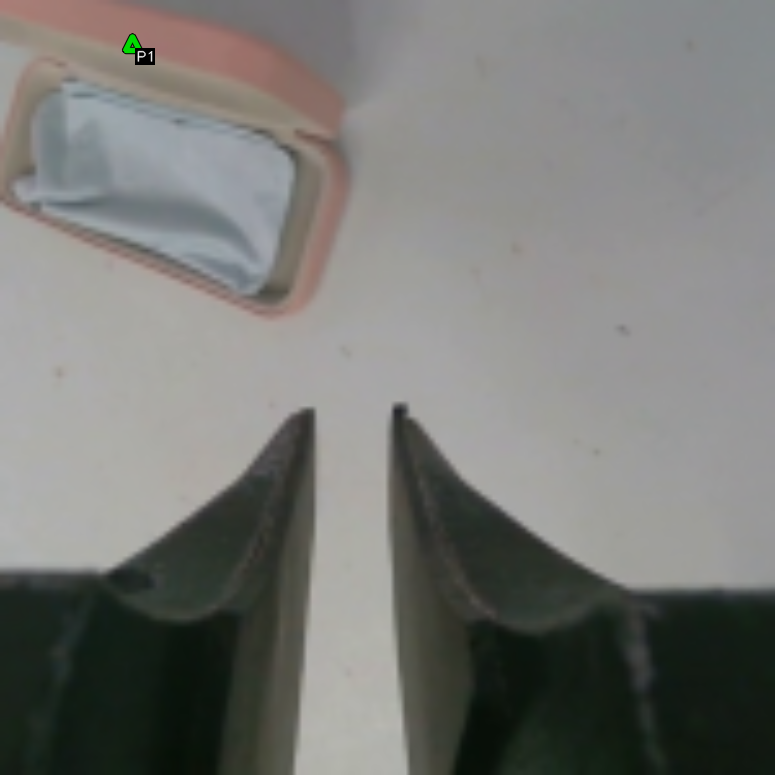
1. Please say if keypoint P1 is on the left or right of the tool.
left
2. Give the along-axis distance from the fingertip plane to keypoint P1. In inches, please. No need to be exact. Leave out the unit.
5
